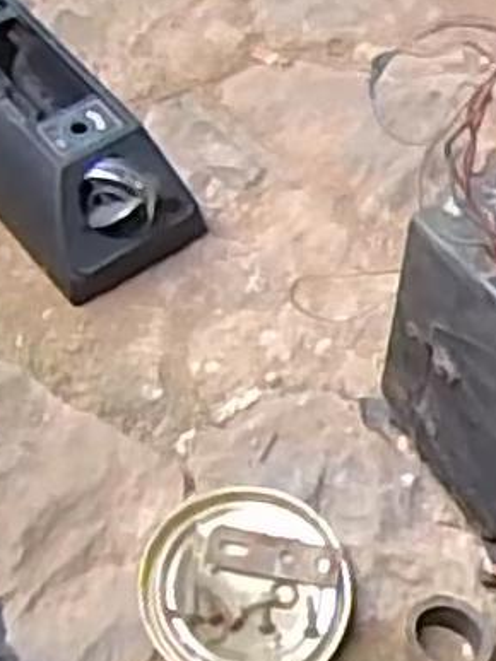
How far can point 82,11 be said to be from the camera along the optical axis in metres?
0.878

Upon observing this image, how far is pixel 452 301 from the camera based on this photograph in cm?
53.6

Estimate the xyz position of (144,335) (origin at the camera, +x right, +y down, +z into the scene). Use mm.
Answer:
(-62, 3, 702)

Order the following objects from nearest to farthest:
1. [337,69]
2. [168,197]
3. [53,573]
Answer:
[53,573] → [168,197] → [337,69]

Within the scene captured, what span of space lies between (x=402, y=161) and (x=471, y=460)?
25.7 centimetres

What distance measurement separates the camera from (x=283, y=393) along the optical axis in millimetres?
679

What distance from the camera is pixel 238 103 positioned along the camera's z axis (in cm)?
82.3

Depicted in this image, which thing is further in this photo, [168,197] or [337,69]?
[337,69]

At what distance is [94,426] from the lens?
648 millimetres

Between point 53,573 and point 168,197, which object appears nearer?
point 53,573

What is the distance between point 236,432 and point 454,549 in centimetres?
13.4

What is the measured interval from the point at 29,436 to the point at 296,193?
0.253 meters

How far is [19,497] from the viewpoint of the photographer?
24.14 inches

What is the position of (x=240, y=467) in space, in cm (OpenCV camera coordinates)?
(-0.4, 7.4, 63.9)

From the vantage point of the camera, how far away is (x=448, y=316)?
1.785 feet

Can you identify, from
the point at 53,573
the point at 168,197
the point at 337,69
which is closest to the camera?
the point at 53,573

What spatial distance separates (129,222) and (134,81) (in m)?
0.174

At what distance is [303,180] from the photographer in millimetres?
785

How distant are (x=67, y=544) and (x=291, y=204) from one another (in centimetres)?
28.2

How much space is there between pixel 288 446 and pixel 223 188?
0.202 m

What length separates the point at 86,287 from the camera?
0.713m

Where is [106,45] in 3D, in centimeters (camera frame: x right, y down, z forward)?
(-10.5, -21.3, 85.7)
